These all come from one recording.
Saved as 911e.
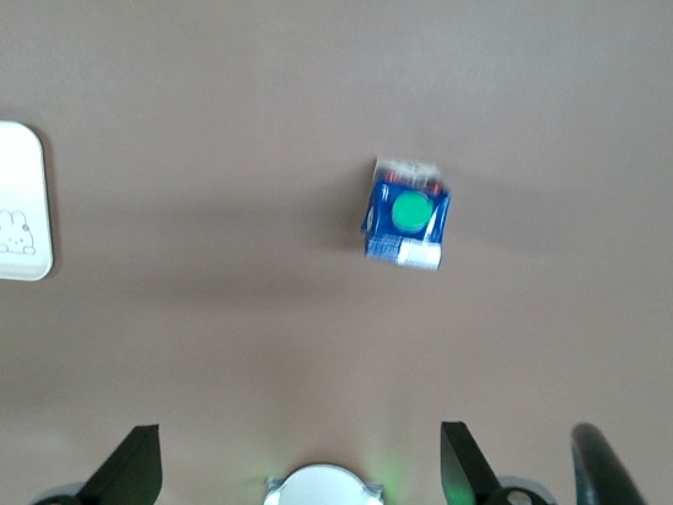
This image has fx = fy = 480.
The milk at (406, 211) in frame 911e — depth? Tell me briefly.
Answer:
430 mm from the camera.
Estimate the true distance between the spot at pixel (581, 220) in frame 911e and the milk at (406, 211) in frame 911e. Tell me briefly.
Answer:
My estimate is 319 mm.
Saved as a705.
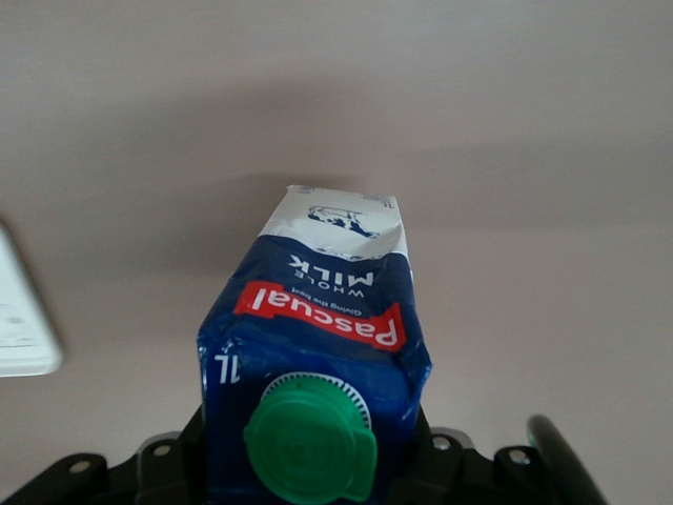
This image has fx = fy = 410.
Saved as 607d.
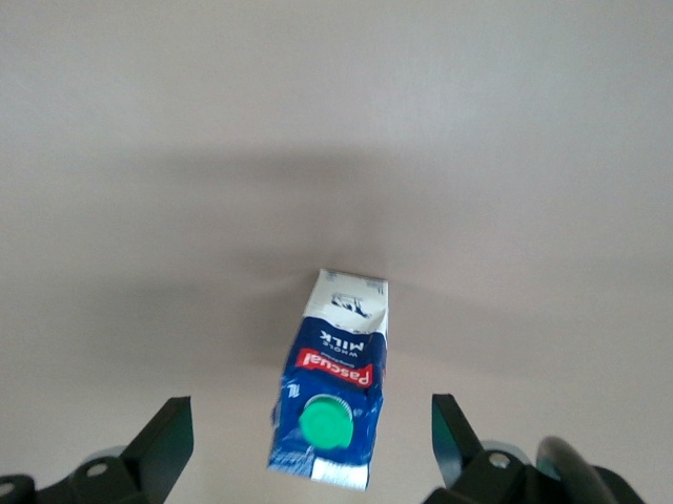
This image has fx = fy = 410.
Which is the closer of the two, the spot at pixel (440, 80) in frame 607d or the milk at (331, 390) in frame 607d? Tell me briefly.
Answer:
The milk at (331, 390) in frame 607d.
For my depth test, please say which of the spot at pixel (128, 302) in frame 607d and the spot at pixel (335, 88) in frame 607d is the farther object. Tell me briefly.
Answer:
Probably the spot at pixel (128, 302) in frame 607d.
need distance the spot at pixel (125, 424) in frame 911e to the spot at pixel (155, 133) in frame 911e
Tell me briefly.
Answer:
462 mm or so.
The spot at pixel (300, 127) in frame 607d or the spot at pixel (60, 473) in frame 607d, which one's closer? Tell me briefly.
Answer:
Looks like the spot at pixel (300, 127) in frame 607d.
